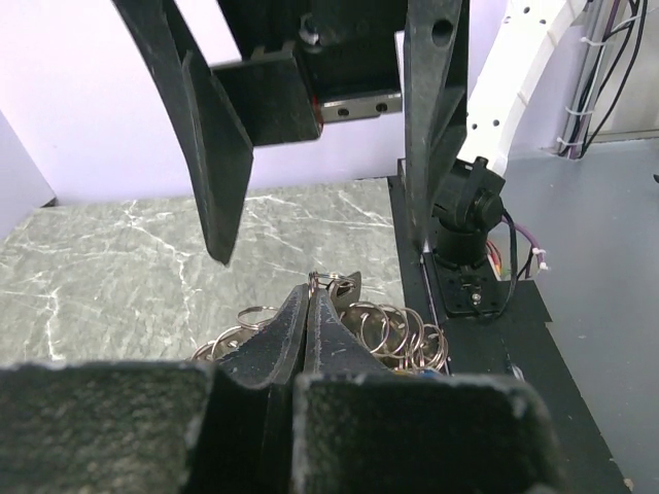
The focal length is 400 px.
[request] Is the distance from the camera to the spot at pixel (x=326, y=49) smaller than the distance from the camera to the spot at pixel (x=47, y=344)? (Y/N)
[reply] Y
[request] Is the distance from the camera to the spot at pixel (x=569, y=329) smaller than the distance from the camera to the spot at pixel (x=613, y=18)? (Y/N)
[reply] Y
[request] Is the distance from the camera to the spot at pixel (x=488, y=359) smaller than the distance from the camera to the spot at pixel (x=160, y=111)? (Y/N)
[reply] Y
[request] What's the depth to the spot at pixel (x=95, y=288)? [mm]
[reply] 587
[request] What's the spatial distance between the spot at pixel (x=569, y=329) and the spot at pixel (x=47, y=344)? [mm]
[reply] 629
